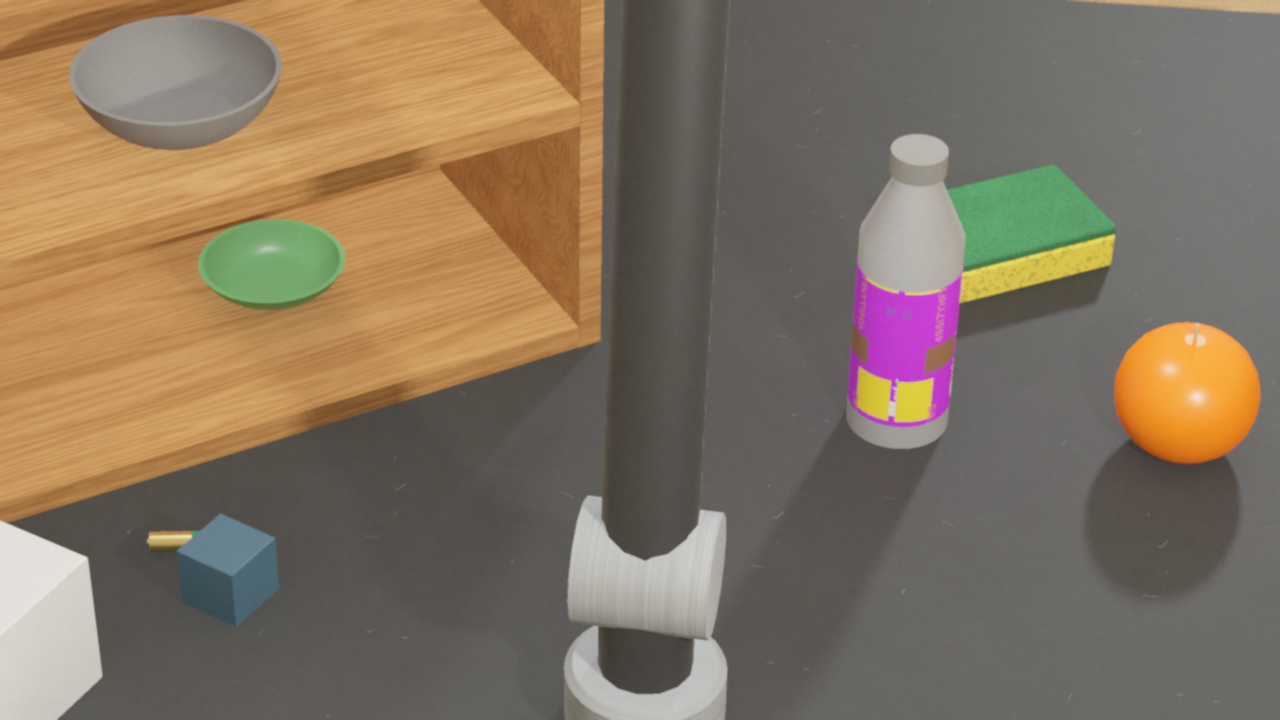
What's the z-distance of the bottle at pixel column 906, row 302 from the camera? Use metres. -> About 1.58 m.
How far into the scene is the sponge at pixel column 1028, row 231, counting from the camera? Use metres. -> Its depth is about 1.76 m.
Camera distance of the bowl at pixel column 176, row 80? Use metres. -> Around 1.61 m.
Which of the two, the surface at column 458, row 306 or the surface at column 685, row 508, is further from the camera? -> The surface at column 458, row 306 is the farther one.
